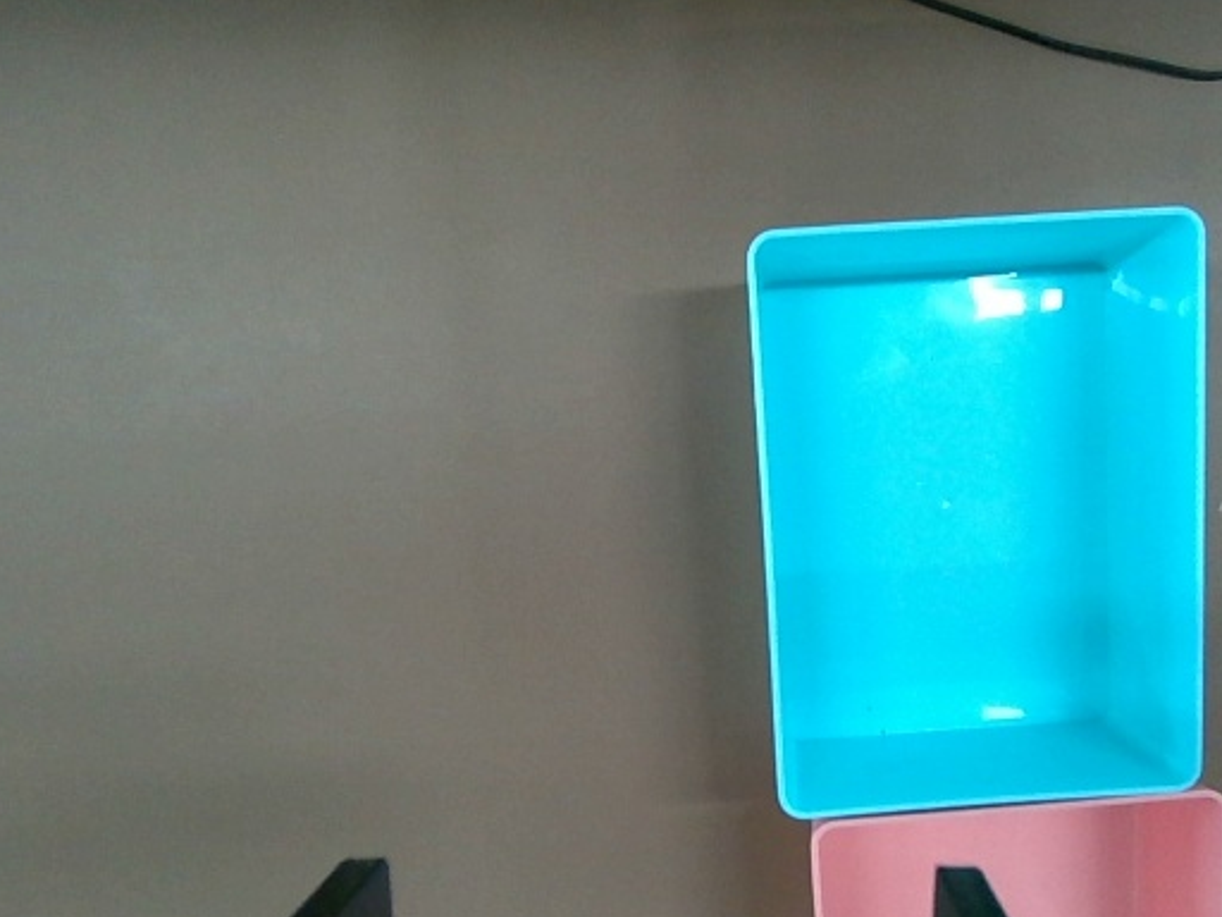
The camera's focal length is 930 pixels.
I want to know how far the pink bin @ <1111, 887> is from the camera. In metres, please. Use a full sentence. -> From where the picture was taken, the pink bin @ <1111, 887> is about 0.625 metres away.
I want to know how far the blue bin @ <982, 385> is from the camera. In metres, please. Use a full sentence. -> From where the picture was taken, the blue bin @ <982, 385> is about 0.587 metres away.
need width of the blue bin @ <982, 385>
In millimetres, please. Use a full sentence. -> To fit around the blue bin @ <982, 385>, the fingers should spread 252 millimetres.
